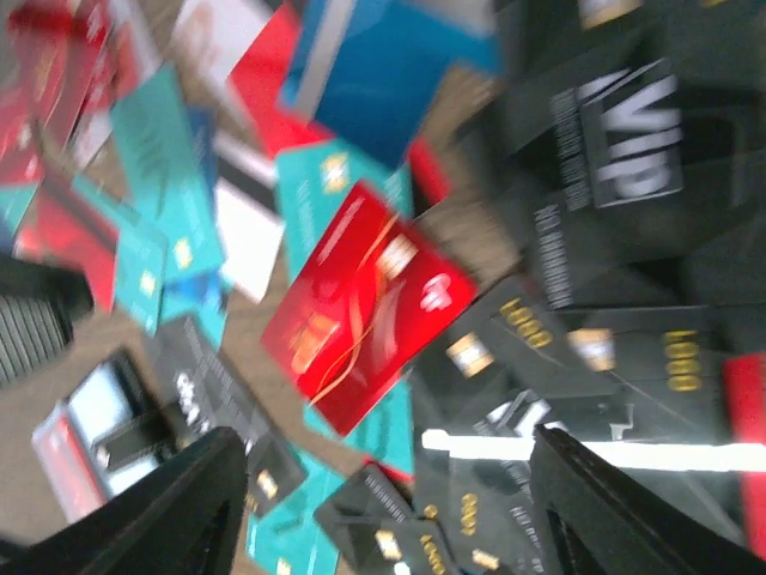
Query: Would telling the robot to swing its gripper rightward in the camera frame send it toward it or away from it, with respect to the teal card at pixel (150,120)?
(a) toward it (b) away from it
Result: (b)
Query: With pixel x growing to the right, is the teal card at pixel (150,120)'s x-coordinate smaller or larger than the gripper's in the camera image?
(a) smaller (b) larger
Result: (a)
